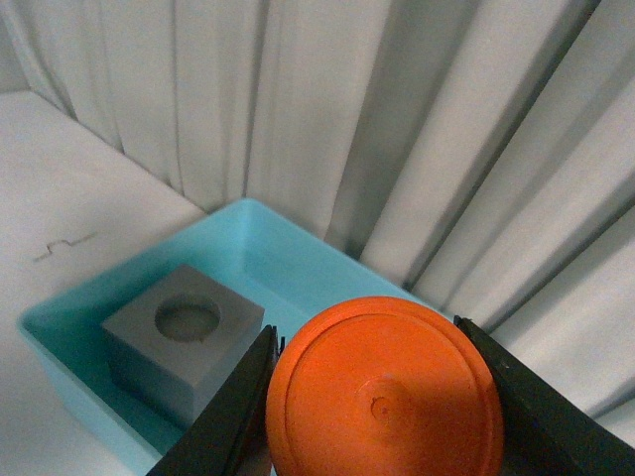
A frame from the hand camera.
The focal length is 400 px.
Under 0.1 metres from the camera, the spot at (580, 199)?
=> No
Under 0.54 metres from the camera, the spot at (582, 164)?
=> Yes
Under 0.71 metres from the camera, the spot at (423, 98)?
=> Yes
